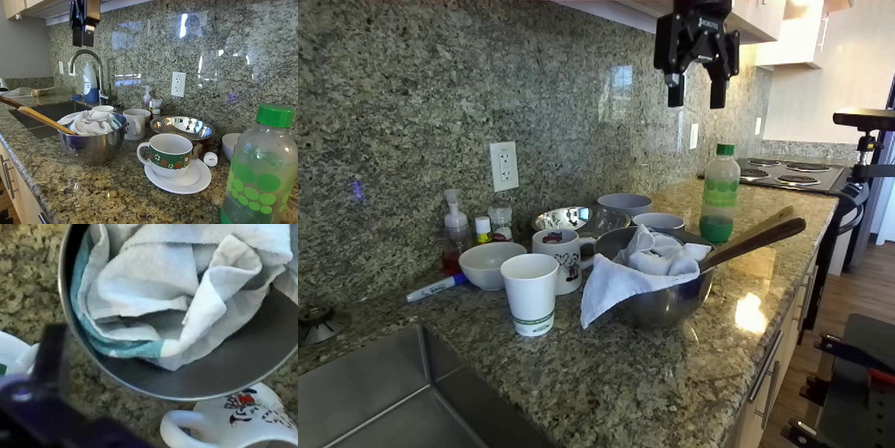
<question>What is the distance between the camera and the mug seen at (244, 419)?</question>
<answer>48.1 cm, roughly.</answer>
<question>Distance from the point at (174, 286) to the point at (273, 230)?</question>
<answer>About 7.8 cm.</answer>
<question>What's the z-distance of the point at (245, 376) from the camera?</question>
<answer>Maybe 40.4 cm.</answer>
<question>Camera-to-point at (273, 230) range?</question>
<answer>About 35.5 cm.</answer>
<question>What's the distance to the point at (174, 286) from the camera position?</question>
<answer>37.4 cm.</answer>
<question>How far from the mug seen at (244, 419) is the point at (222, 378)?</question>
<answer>Roughly 8.3 cm in a straight line.</answer>
